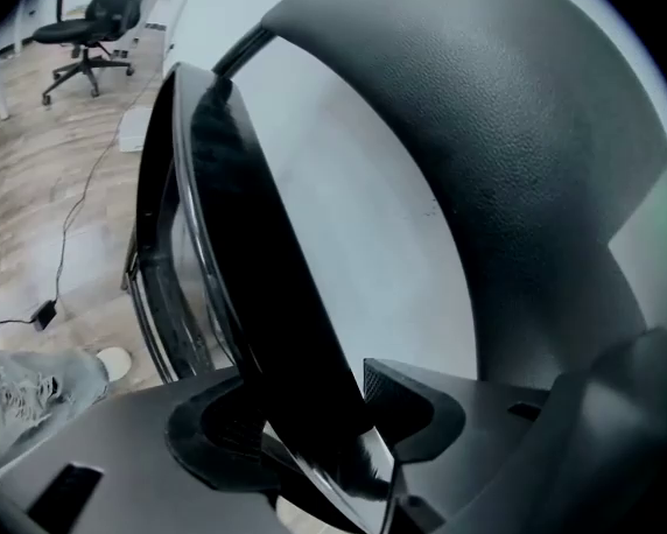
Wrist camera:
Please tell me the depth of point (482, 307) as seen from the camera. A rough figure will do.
roughly 6 in
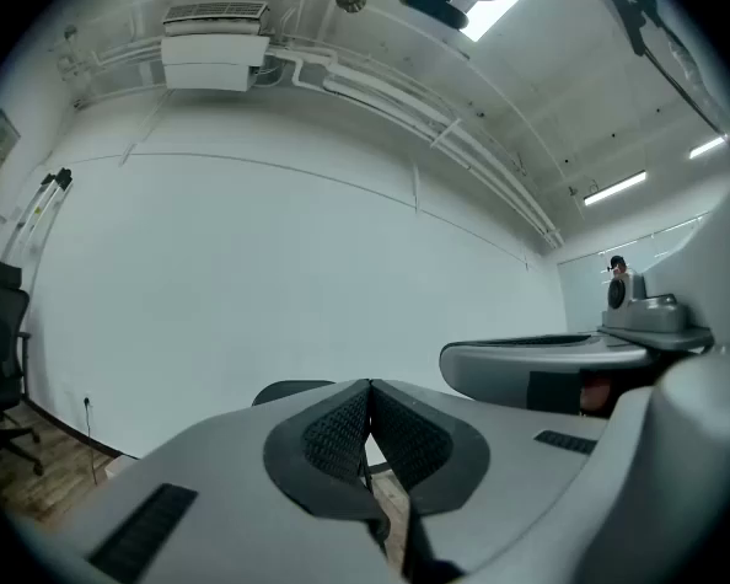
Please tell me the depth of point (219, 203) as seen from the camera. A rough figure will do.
roughly 34 in
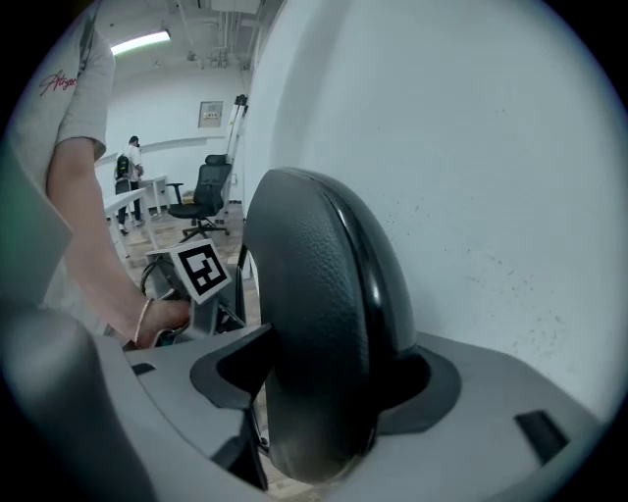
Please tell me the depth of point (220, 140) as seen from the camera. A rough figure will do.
roughly 84 in
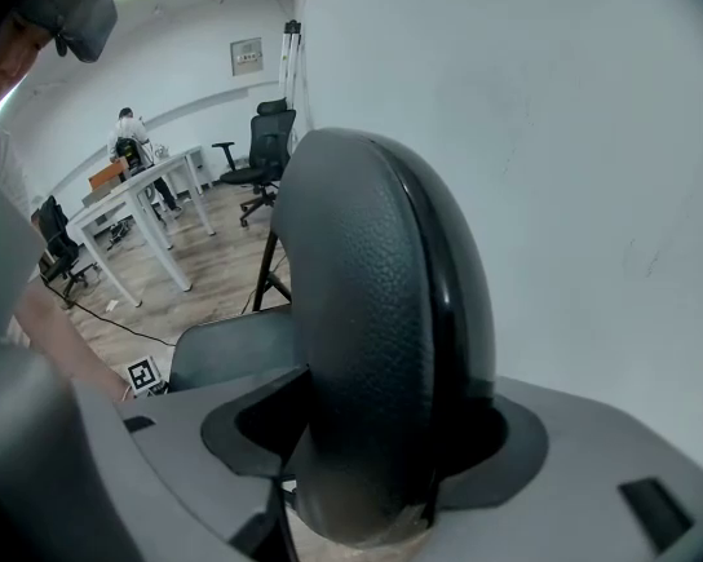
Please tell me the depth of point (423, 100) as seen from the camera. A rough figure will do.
roughly 12 in
